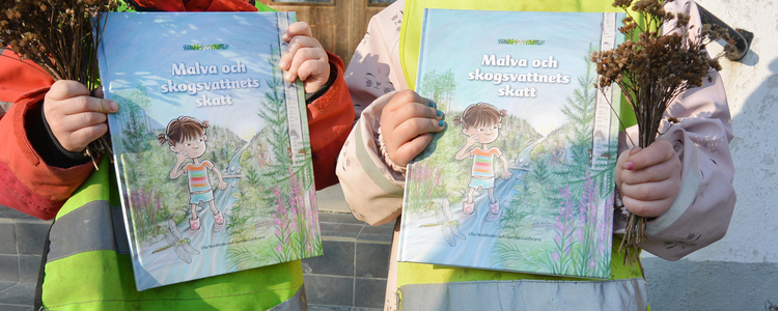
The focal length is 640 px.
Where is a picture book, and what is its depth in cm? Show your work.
Location: (207, 143)
Endpoints: (178, 12), (234, 270)
Size in the image = √((234 - 178)² + (270 - 12)²) = 264 px
Physical size ≈ 29.5 cm
Distance = focal length · physical size / size in the image = 640 · 29.5 / 264 = 71.5 cm
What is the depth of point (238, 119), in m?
0.73
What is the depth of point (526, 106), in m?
0.70
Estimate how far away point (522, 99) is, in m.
0.70
